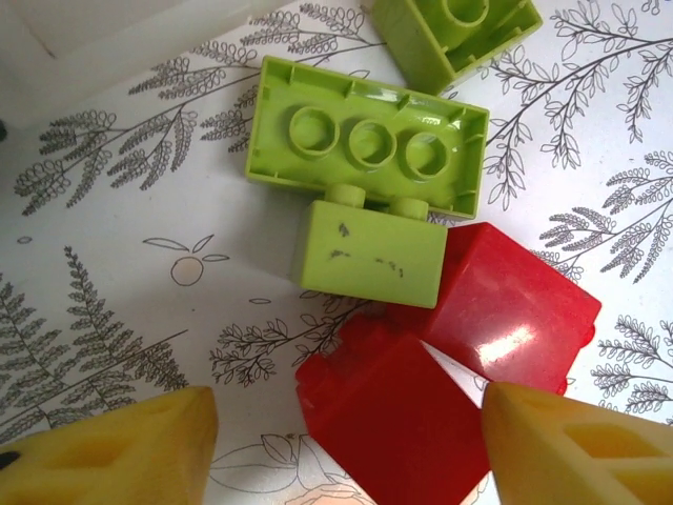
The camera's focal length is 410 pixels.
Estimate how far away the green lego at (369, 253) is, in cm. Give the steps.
True size ~ 1.9 cm
Opposite edges: (362, 298), (376, 212)
Size in pixels = sqrt((376 - 362)**2 + (298 - 212)**2) = 87 px
Distance = focal length * true size / size in pixels = 410 * 1.9 / 87 = 9.0 cm
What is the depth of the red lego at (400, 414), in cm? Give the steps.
True size ~ 3.0 cm
Opposite edges: (345, 468), (444, 372)
Size in pixels = sqrt((444 - 345)**2 + (468 - 372)**2) = 138 px
Distance = focal length * true size / size in pixels = 410 * 3.0 / 138 = 8.9 cm
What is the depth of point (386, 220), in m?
0.091
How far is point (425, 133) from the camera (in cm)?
11.3
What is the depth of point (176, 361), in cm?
11.1
